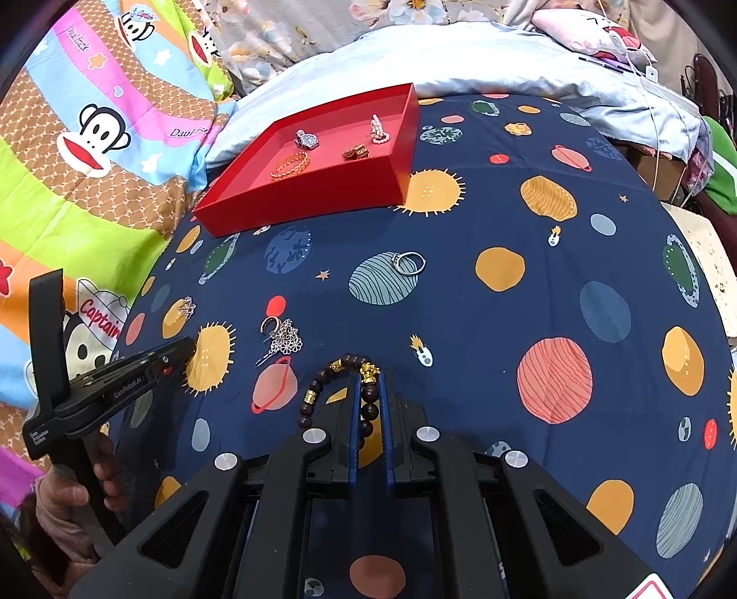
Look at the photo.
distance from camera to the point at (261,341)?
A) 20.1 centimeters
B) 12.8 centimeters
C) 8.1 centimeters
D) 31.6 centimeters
A
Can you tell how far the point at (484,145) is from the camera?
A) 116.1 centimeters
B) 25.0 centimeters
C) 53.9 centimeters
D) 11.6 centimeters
B
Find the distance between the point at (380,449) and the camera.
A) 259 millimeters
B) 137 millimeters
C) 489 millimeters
B
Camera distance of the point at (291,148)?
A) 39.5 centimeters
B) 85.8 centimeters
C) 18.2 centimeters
A
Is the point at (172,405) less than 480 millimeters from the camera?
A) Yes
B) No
A
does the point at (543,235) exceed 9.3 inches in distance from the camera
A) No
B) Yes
A
